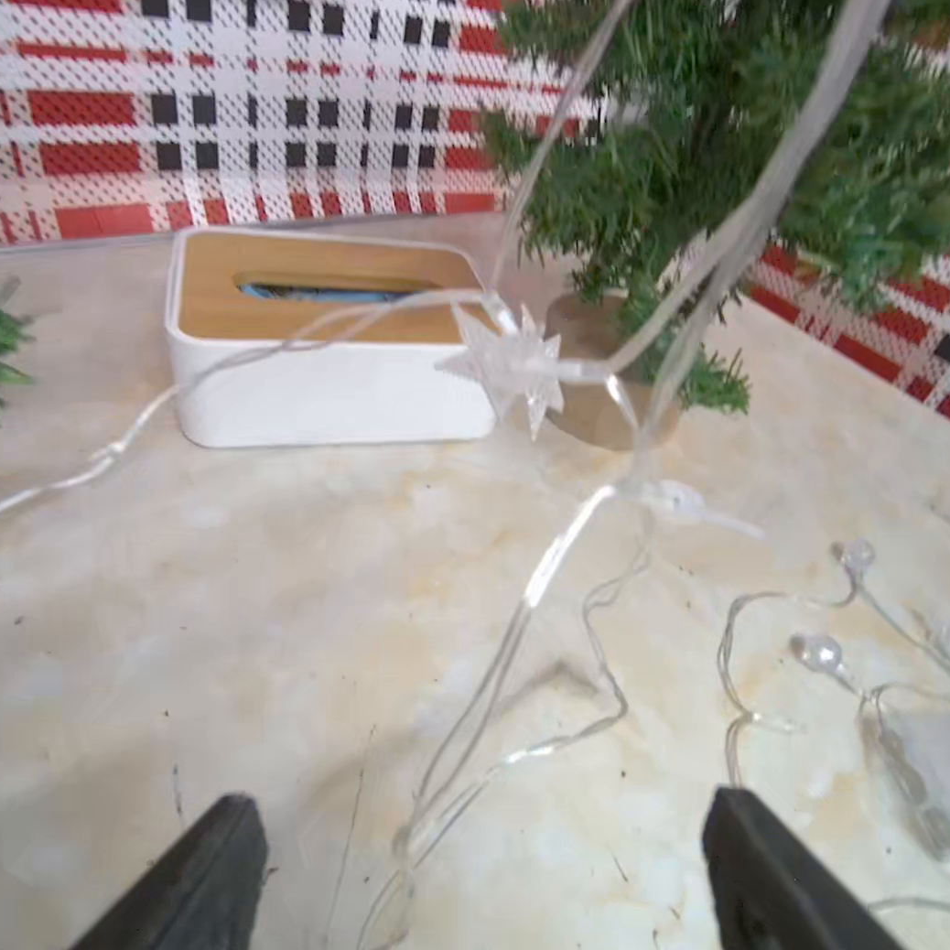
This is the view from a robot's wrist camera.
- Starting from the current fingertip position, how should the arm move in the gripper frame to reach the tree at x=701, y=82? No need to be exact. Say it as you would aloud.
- Eleven centimetres right / eleven centimetres up / twenty-eight centimetres forward
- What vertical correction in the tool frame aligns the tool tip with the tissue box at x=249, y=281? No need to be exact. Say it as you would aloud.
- Two centimetres up
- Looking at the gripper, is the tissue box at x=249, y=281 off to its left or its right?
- Left
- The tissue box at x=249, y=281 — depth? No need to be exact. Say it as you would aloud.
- Thirty-five centimetres
